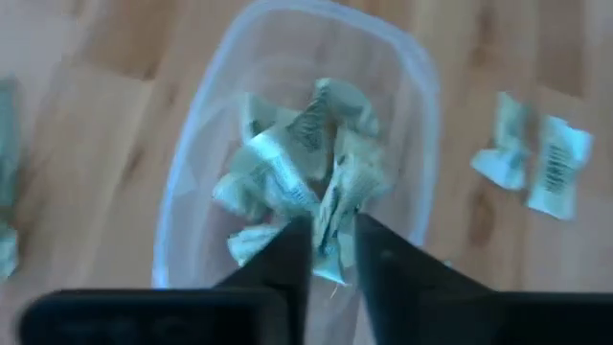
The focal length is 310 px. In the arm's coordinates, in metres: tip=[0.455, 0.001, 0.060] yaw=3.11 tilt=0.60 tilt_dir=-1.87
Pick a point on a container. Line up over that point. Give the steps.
Container: pixel (421, 126)
Going straight down, the gripper lands at: (319, 233)
Gap right in the picture ≈ 0.069 m
Gap up in the picture ≈ 0.065 m
Picture right, in the arm's axes = (cos(yaw), sin(yaw)) = (cos(3.11), sin(3.11)) = (-1.000, 0.032)
Picture up, in the arm's axes = (-sin(yaw), cos(yaw)) = (-0.032, -1.000)
Move = gap right × picture right + gap up × picture up = 0.069 × (-1.000, 0.032) + 0.065 × (-0.032, -1.000) = (-0.071, -0.063) m
Goal = tip + move = (0.455, 0.001) + (-0.071, -0.063) = (0.384, -0.062) m
Length of the move = √((-0.071)² + (-0.063)²) = 0.095 m
Lined up already (within 0.02 m)? 0.095 ≥ 0.02, so no
